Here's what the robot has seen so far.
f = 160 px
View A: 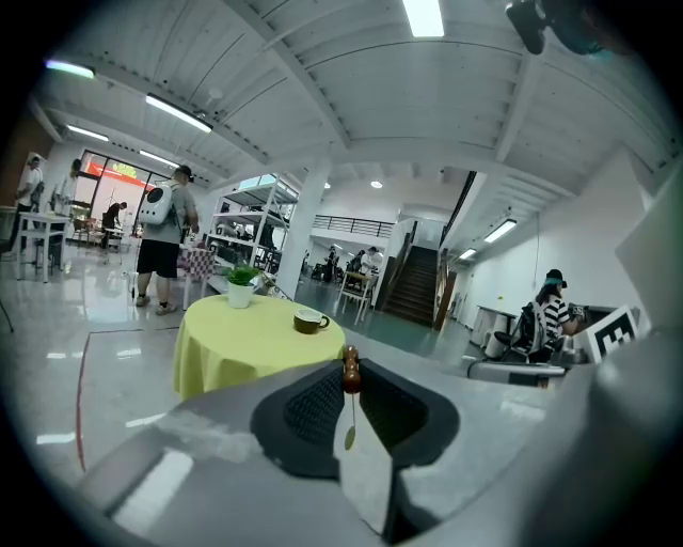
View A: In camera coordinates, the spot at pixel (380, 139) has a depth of 1.74 metres.
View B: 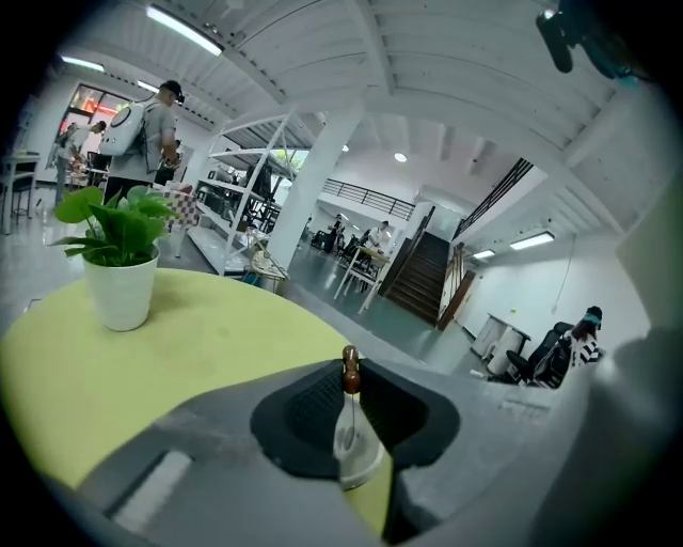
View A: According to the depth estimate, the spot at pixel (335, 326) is 0.69 metres from the camera.
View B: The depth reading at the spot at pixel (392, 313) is 2.38 metres.
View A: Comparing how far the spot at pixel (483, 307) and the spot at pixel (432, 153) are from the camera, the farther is the spot at pixel (483, 307).
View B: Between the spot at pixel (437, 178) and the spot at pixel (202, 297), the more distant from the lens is the spot at pixel (437, 178).
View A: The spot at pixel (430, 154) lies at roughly 1.49 metres from the camera.
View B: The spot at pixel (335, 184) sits 6.52 metres from the camera.
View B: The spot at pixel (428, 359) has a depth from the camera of 1.48 metres.
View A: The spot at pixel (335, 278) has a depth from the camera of 6.33 metres.
